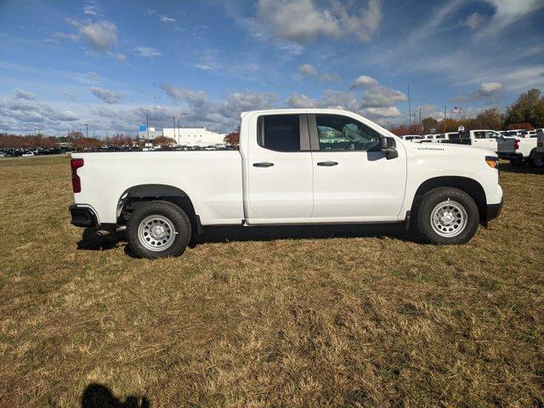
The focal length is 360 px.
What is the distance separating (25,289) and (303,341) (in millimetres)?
3394

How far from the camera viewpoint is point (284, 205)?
16.1ft

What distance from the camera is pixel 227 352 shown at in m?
2.77

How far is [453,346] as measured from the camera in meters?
2.74

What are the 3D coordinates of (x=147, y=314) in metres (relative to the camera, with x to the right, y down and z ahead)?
(-1.20, 1.07, 3.45)

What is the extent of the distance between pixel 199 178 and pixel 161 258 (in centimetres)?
124

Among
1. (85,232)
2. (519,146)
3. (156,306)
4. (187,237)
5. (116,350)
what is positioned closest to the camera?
(116,350)

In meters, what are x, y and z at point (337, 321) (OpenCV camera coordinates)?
(0.58, 1.04, 3.17)

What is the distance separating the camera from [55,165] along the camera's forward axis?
33.2 meters

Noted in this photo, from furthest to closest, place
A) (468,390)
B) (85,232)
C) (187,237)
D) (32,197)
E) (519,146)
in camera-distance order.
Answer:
(519,146) → (32,197) → (85,232) → (187,237) → (468,390)

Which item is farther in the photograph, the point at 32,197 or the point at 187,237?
the point at 32,197

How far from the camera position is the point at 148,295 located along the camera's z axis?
12.7ft

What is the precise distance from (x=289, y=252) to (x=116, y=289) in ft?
7.55

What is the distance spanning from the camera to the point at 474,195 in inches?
205

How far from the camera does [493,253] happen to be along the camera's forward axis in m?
4.73

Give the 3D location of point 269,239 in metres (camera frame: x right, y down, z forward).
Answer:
(-0.05, 0.58, 5.92)

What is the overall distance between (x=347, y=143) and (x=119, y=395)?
158 inches

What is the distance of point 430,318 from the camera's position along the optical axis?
3.16 meters

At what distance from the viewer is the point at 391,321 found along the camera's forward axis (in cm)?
313

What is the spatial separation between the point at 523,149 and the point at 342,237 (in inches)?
490

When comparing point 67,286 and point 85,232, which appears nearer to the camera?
point 67,286

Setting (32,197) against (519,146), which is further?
(519,146)

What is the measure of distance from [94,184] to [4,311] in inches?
71.6
